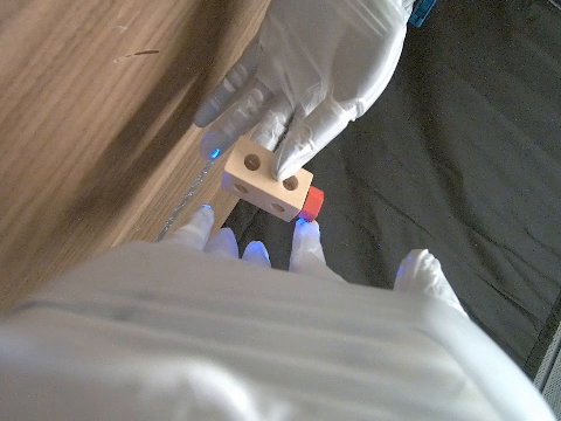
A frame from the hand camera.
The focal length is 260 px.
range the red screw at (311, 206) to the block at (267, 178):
3.7 centimetres
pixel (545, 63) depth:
73.5 centimetres
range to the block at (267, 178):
18.8 centimetres
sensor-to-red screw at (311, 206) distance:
18.5 centimetres
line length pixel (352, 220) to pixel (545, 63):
70.4 centimetres
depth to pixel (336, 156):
67.4 centimetres
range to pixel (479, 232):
65.9 centimetres
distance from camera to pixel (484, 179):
68.0 centimetres
